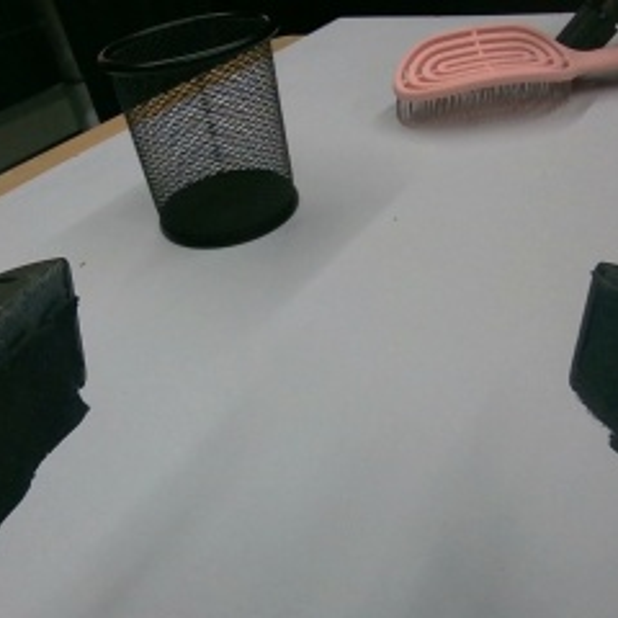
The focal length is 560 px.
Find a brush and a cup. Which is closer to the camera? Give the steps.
Brush: pixel (475, 70), depth ≈ 38.2 cm
Cup: pixel (191, 73), depth ≈ 24.8 cm
Compare the depths: 24.8 < 38.2
Closer to the camera: cup
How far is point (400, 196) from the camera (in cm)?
31.8
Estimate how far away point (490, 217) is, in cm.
28.6
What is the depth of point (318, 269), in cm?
27.4
